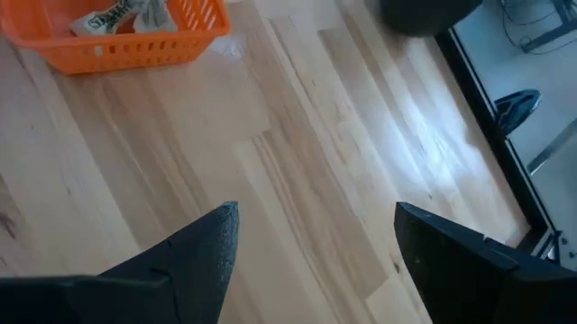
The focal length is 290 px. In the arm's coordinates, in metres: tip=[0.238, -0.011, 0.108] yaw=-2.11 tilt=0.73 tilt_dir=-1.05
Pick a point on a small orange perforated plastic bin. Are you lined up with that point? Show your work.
Small orange perforated plastic bin: pixel (34, 19)
Where the gripper would land if lowered straight down: (239, 226)
Error right in the picture ≈ -0.134 m
Error up in the picture ≈ 0.113 m
Picture right, in the arm's axes = (cos(yaw), sin(yaw)) = (cos(-2.11), sin(-2.11)) = (-0.513, -0.858)
Picture up, in the arm's axes = (-sin(yaw), cos(yaw)) = (0.858, -0.513)
Move = error right × picture right + error up × picture up = -0.134 × (-0.513, -0.858) + 0.113 × (0.858, -0.513) = (0.166, 0.057) m
Goal = tip + move = (0.238, -0.011) + (0.166, 0.057) = (0.404, 0.046) m
Length of the move = √(0.166² + 0.057²) = 0.176 m
Lined up (within 0.02 m)? 0.176 ≥ 0.02, so no
